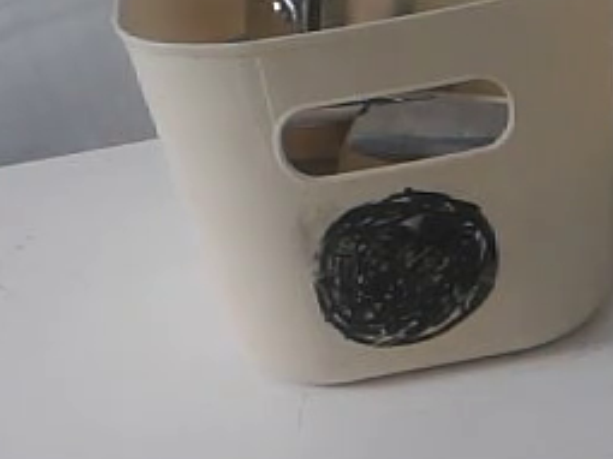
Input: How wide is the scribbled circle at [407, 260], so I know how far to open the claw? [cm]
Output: about 6.9 centimeters
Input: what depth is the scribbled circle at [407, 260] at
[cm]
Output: about 43.3 centimeters
